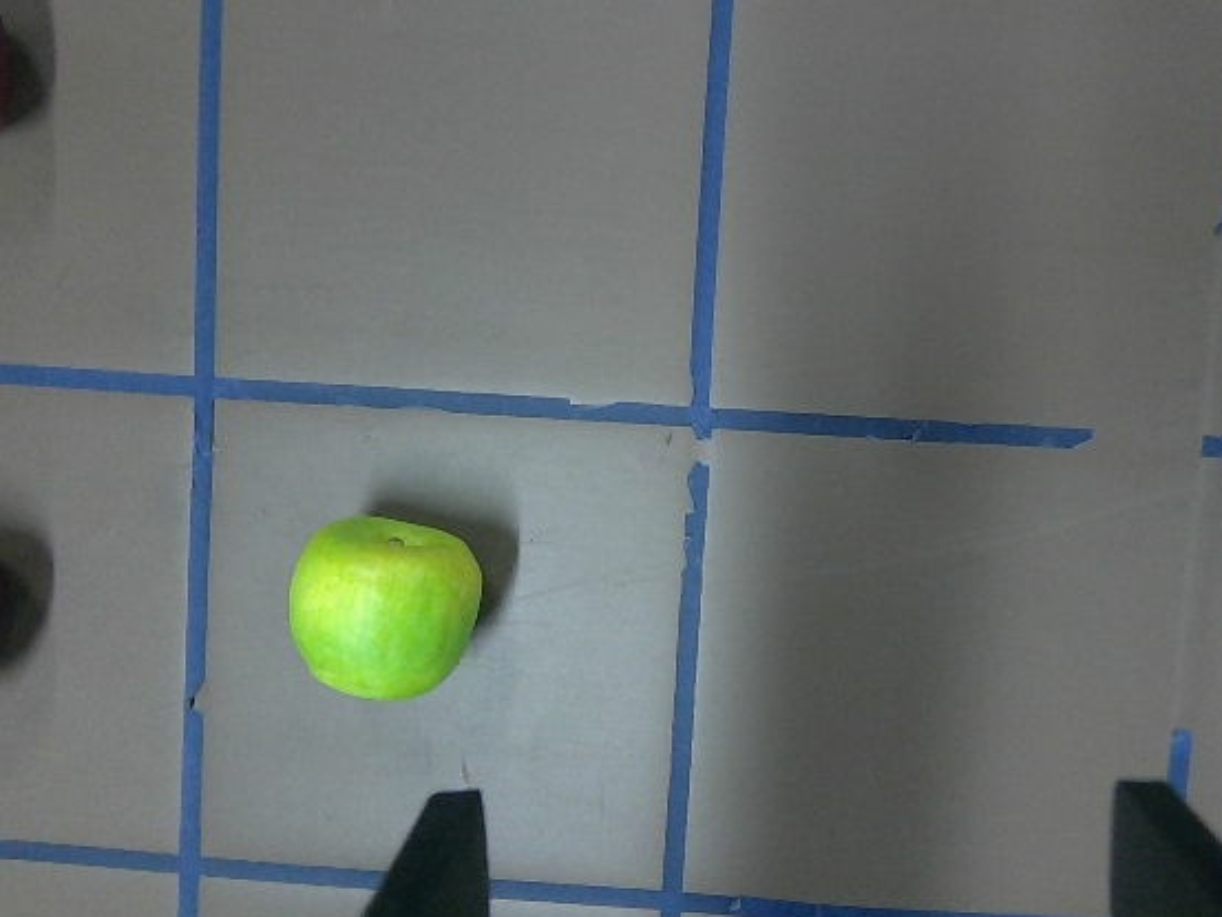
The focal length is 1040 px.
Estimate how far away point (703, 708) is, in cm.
49.9
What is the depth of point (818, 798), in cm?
50.3
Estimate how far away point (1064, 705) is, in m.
0.494
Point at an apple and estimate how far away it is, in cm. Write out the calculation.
Location: (385, 591)
Opposite edges: (291, 591), (471, 627)
Span in the image = sqrt((471 - 291)**2 + (627 - 591)**2) = 184 px
Real span ~ 7.7 cm
Depth = focal length * real span / span in the image = 1040 * 7.7 / 184 = 43.5 cm
